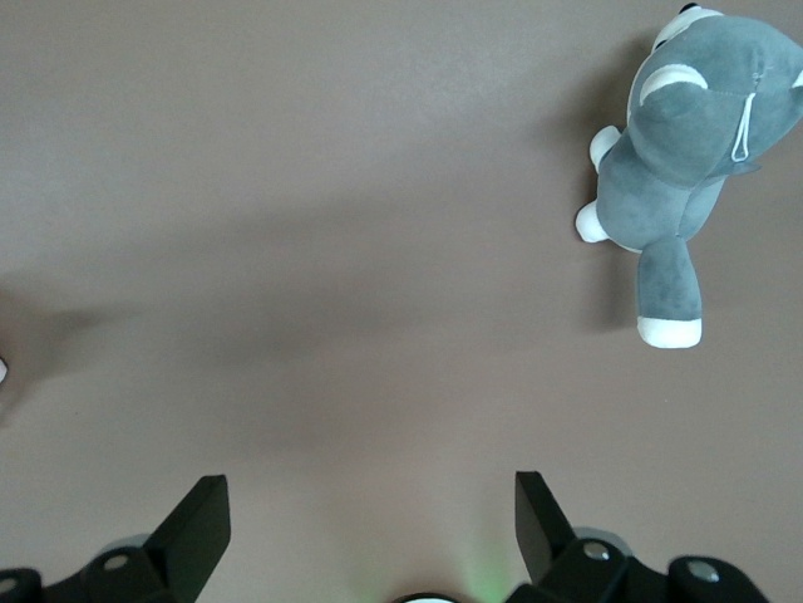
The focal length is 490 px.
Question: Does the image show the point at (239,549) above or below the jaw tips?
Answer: Below.

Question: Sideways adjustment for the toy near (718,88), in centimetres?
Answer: Right: 22.4 centimetres.

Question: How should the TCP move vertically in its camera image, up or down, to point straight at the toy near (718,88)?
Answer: Up.

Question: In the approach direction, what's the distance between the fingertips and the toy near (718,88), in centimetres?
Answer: 18.1 centimetres.

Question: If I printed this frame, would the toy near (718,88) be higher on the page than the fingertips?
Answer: Yes.

